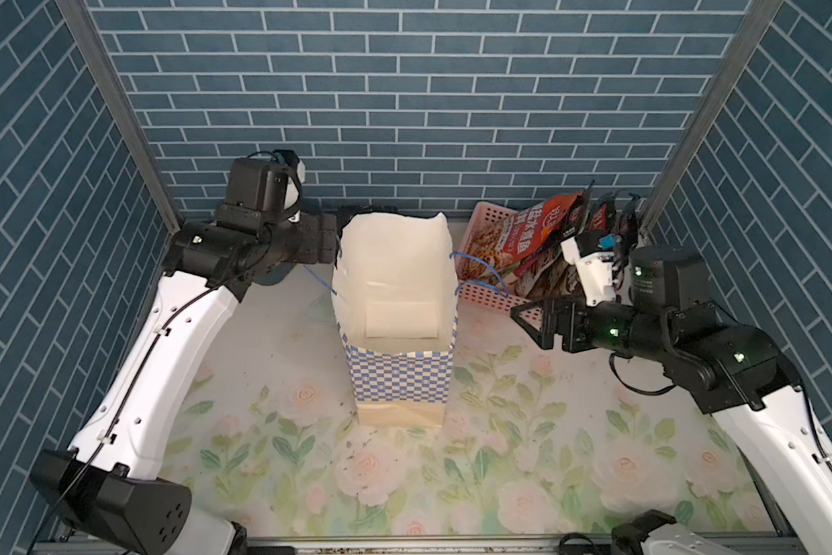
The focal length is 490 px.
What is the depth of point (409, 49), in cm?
93.8
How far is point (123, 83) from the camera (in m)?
0.985
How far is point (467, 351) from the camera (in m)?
1.002
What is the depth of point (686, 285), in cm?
48.4
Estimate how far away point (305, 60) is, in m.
0.956
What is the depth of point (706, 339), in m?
0.465
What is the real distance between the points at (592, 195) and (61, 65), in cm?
98.3
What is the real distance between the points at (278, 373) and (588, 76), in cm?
85.4
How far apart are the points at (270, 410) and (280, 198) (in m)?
0.514
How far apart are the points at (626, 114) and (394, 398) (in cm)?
76.3
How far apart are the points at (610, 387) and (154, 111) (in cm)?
108.1
